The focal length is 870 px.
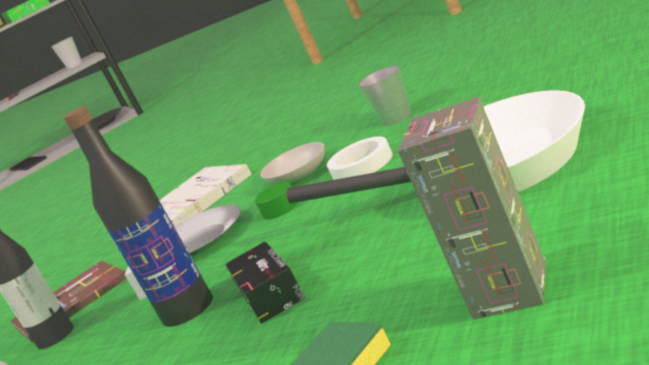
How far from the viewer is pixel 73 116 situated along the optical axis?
3.450 ft

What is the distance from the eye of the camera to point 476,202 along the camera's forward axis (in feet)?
2.562

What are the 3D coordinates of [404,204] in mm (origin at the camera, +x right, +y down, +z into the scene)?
(108, 29, 1161)

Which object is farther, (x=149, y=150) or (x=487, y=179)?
(x=149, y=150)

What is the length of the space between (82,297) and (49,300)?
0.319 feet

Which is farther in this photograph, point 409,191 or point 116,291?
point 116,291

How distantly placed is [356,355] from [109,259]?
2.586 feet

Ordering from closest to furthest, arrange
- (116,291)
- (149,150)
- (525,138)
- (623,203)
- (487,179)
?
1. (487,179)
2. (623,203)
3. (525,138)
4. (116,291)
5. (149,150)

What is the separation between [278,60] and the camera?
8.059ft

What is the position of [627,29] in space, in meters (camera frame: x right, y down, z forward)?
(0.490, -0.247, 1.402)

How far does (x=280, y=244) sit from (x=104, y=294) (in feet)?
1.065

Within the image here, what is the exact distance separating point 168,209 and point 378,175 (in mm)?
520

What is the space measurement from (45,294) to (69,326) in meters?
0.062

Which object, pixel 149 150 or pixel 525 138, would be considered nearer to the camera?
pixel 525 138

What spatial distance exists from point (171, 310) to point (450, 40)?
96.9 cm

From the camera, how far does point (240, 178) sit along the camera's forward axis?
61.93 inches

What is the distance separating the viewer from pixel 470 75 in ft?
5.082

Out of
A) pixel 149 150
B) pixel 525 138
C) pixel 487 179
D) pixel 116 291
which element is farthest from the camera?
pixel 149 150

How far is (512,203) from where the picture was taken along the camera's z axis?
0.814 m

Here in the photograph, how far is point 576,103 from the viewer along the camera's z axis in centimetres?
111.0

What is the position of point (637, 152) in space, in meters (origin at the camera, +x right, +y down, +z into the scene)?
(0.362, -0.034, 1.002)

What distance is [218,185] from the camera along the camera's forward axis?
60.66 inches

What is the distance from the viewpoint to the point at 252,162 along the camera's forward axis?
1652mm
